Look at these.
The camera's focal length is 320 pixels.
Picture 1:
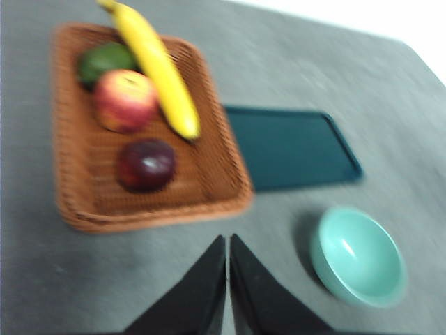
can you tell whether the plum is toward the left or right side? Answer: Left.
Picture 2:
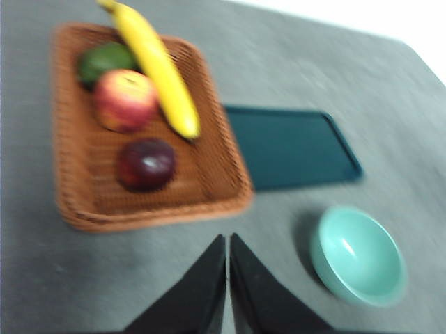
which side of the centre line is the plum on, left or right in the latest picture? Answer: Left.
